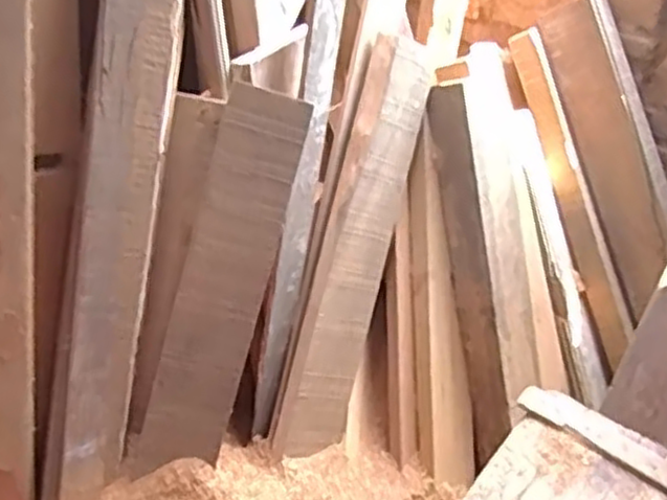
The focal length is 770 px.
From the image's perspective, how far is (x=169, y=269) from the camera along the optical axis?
1.05 meters

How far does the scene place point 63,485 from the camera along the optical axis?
106.8cm

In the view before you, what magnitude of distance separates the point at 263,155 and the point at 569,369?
779 millimetres

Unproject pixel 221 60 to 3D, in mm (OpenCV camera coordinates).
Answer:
(-153, -259, 1050)

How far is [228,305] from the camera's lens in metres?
1.07

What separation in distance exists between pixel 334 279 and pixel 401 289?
14.0cm

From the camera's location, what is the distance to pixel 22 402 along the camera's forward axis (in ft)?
3.25

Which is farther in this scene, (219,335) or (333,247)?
(333,247)

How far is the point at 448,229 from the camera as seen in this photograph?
1.30 meters

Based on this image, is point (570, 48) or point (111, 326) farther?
point (570, 48)

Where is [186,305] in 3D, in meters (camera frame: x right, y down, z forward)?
(-0.202, 0.077, 1.063)

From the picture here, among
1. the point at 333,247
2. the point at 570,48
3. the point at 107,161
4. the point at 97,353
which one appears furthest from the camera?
the point at 570,48

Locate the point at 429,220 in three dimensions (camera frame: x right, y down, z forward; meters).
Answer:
(0.161, -0.050, 1.277)

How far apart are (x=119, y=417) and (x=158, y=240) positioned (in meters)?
0.26

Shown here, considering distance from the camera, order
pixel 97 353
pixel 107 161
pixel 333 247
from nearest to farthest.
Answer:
pixel 107 161, pixel 97 353, pixel 333 247

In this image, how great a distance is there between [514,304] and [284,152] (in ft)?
1.71

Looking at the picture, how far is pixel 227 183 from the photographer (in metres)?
1.05

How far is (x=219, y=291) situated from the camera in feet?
3.48

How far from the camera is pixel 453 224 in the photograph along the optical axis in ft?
4.25

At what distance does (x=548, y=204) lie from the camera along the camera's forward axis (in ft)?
4.67

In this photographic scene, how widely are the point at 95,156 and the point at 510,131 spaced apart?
0.74 m

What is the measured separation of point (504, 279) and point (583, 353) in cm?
30.6

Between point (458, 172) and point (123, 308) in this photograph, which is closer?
point (123, 308)
